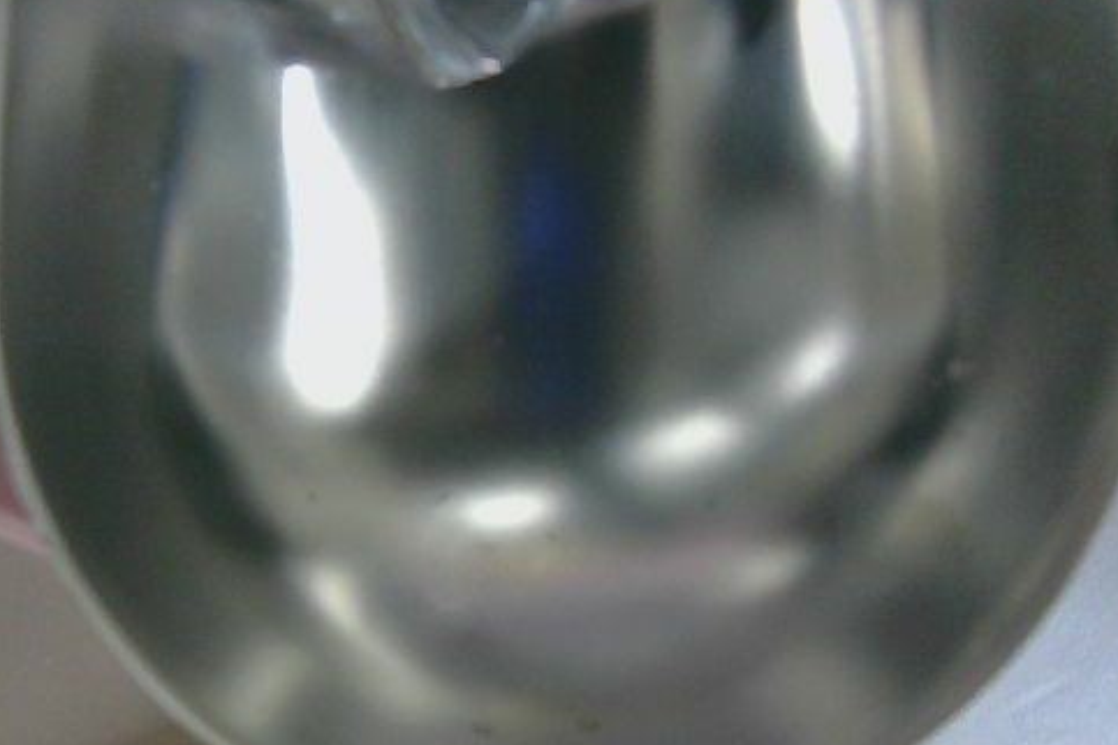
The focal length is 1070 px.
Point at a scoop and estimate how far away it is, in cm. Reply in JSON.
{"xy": [561, 452], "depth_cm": 11.1}
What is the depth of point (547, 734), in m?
0.103
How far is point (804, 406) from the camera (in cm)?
10.6
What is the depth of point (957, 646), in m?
0.096
